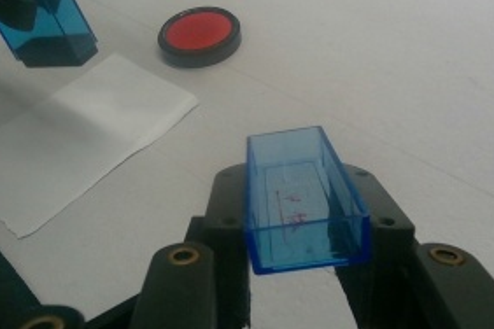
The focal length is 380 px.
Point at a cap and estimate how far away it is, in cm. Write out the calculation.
Pixel: (303, 202)
Opposite edges: (246, 205), (357, 192)
Span in the image = √((357 − 246)² + (205 − 192)²) = 112 px
True span ≈ 2.5 cm
Depth = focal length × true span ÷ span in the image = 380 × 2.5 ÷ 112 = 8.5 cm
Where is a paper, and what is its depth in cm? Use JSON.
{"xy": [74, 135], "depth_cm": 27.2}
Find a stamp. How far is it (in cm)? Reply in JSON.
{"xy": [46, 18], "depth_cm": 20.8}
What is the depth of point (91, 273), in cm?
20.6
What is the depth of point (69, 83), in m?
0.31
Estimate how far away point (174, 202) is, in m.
0.23
